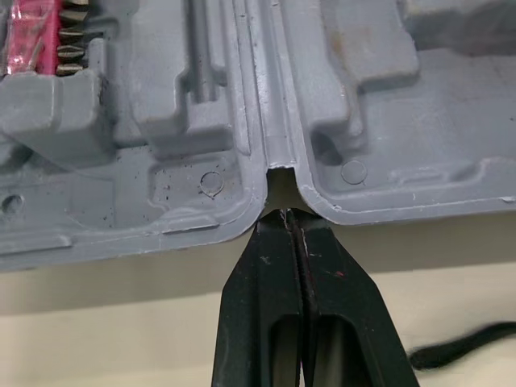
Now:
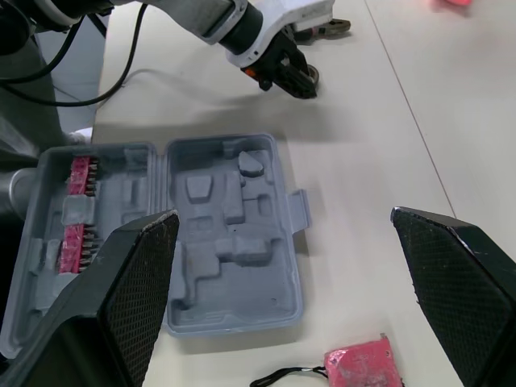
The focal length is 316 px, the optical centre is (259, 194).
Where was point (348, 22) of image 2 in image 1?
out of view
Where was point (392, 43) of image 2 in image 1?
out of view
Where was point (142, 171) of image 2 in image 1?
out of view
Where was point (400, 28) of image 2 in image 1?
out of view
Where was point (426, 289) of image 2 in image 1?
on the gripper
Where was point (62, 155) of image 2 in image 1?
out of view
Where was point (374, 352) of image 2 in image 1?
out of view
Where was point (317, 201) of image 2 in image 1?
out of view
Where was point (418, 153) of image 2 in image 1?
out of view
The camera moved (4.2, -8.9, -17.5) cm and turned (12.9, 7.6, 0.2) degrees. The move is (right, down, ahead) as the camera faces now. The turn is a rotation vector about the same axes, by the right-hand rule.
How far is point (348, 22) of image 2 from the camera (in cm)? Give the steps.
Match in image 1: out of view, so can't triangulate
Estimated depth ≈ 45.3 cm
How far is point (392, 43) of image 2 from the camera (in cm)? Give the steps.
Match in image 1: out of view, so can't triangulate
Estimated depth ≈ 46.5 cm
